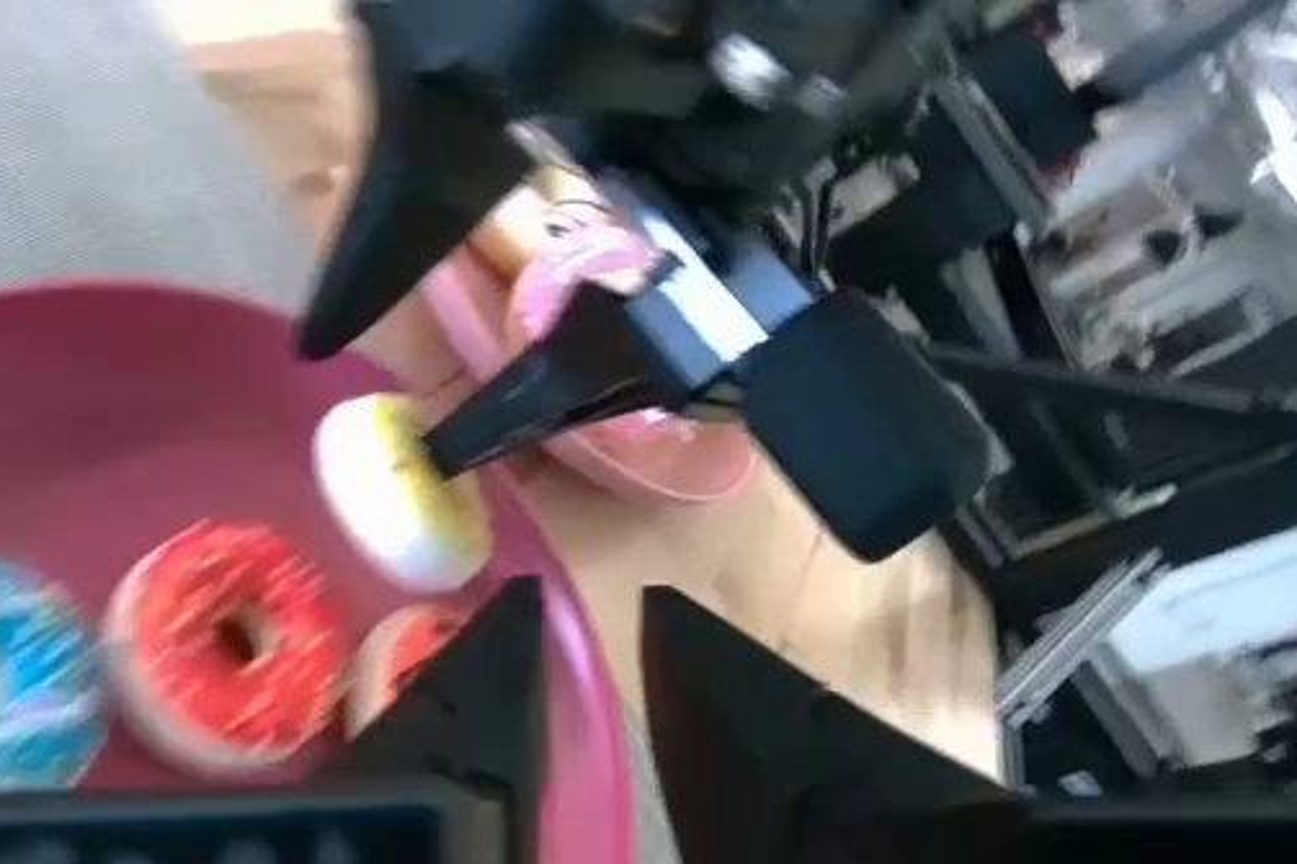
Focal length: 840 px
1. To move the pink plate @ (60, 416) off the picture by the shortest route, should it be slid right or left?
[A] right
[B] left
[B]
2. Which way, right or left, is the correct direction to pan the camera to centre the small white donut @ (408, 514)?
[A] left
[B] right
[A]
